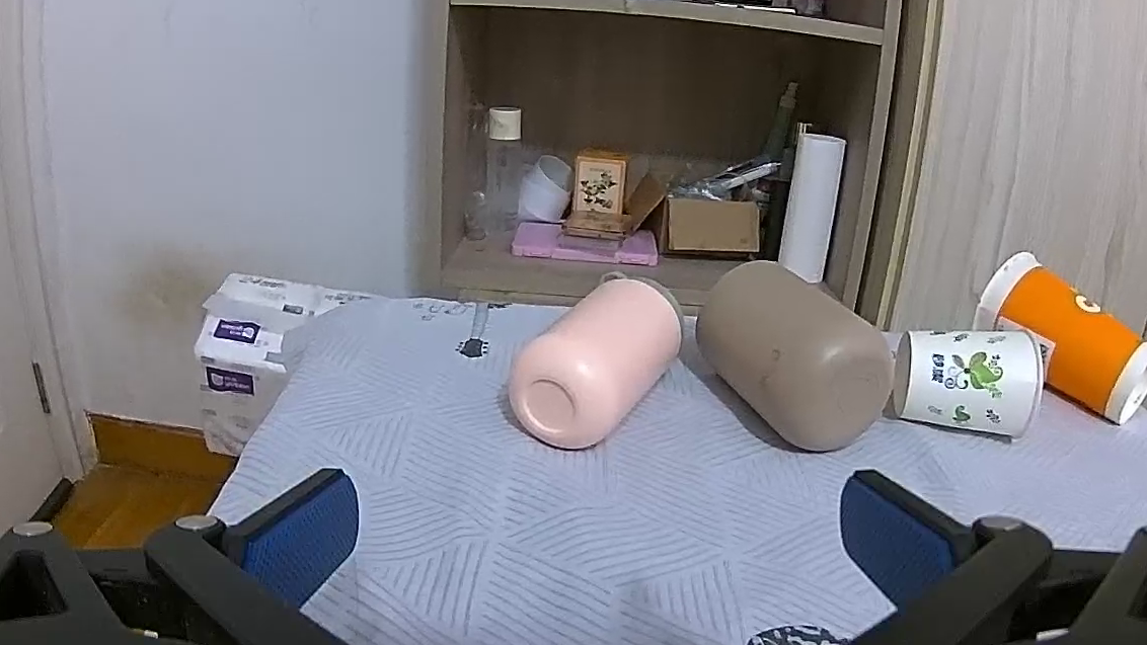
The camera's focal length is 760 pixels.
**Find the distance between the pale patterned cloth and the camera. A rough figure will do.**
304 mm

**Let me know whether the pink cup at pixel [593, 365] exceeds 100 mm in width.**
no

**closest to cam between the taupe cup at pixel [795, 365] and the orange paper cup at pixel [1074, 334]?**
the taupe cup

